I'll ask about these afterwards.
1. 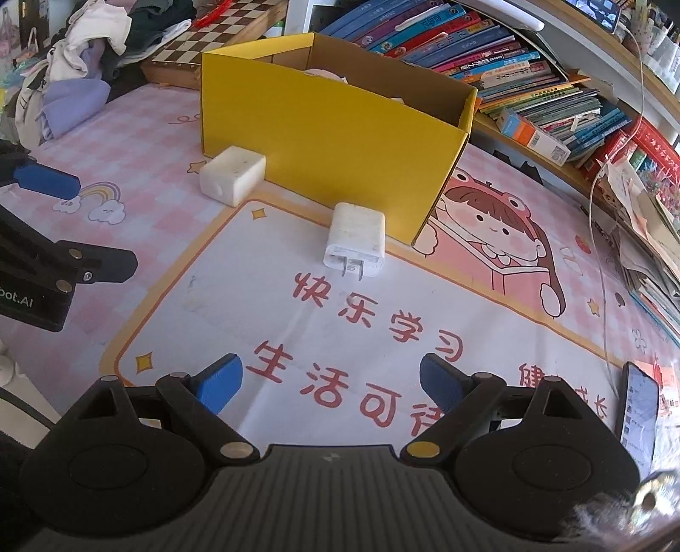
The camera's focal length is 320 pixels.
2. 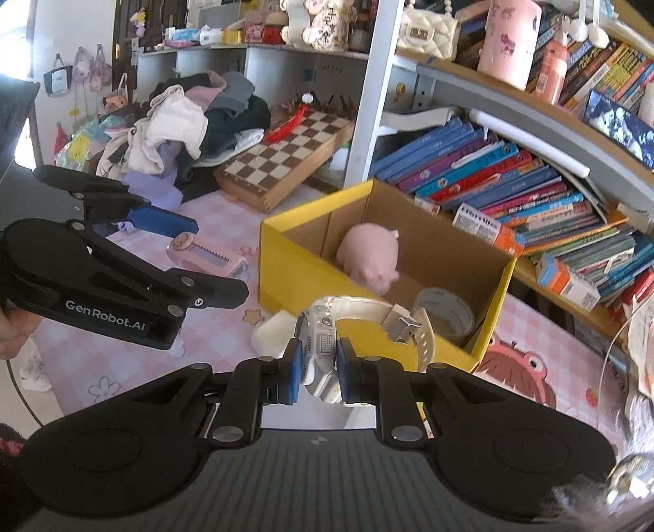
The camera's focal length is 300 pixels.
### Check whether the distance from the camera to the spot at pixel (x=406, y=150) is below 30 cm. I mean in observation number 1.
yes

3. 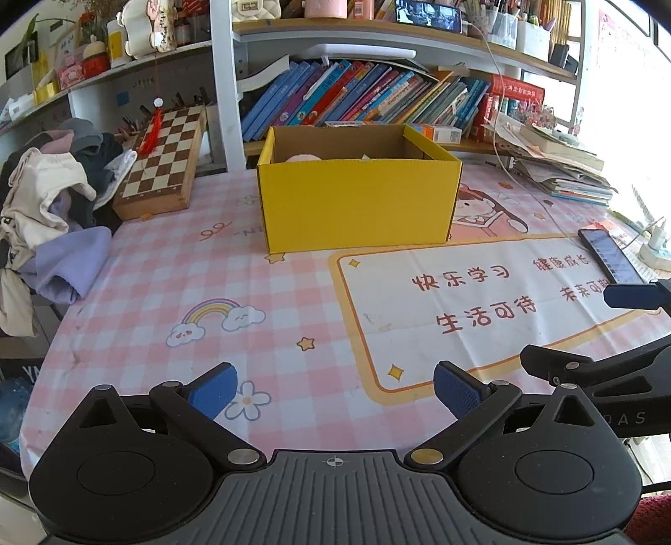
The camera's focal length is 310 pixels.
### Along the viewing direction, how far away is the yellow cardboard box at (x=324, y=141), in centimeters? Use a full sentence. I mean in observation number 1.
From the lens, the yellow cardboard box at (x=324, y=141) is about 23.5 cm away.

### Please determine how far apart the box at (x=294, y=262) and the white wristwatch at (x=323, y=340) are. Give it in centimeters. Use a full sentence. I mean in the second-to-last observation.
As the crow flies, the box at (x=294, y=262) to the white wristwatch at (x=323, y=340) is 16.3 cm.

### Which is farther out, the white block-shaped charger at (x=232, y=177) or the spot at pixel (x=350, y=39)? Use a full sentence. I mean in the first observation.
Comparing the spot at pixel (x=350, y=39) and the white block-shaped charger at (x=232, y=177), the more distant object is the spot at pixel (x=350, y=39).

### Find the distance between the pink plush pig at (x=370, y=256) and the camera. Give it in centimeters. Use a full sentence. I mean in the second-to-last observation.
In camera coordinates, the pink plush pig at (x=370, y=256) has a depth of 37.6 cm.

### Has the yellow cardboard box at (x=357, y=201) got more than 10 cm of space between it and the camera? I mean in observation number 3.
yes

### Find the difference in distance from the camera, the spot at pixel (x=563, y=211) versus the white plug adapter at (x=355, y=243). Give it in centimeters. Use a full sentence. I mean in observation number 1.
Compared with the white plug adapter at (x=355, y=243), the spot at pixel (x=563, y=211) is farther from the lens by 19.0 cm.

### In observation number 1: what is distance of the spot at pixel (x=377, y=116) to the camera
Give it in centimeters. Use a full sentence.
Judging by eye, the spot at pixel (x=377, y=116) is 20.1 cm from the camera.

